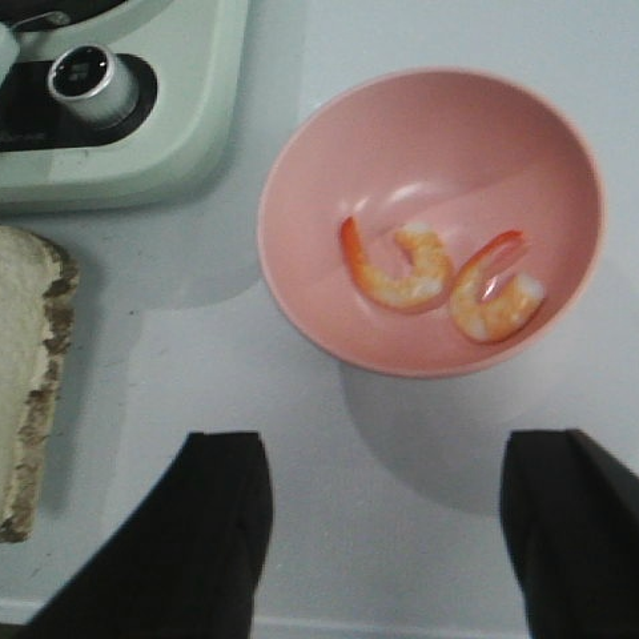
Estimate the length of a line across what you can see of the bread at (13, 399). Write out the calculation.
Physical size: about 14.0 cm
Opposite edges: (13, 228), (13, 541)
Size in the image = 541 - 228 = 313 px
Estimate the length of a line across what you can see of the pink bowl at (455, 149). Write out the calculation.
Physical size: about 13.4 cm
Opposite edges: (258, 222), (602, 222)
Size in the image = 602 - 258 = 344 px
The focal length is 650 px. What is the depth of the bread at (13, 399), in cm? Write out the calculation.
Depth = focal length * physical size / size in the image = 650 * 14.0 / 313 = 29.1 cm
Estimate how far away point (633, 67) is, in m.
0.329
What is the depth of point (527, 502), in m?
0.095
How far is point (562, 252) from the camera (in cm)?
27.0
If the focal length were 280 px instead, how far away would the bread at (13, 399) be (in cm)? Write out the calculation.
Depth = focal length * physical size / size in the image = 280 * 14.0 / 313 = 12.5 cm
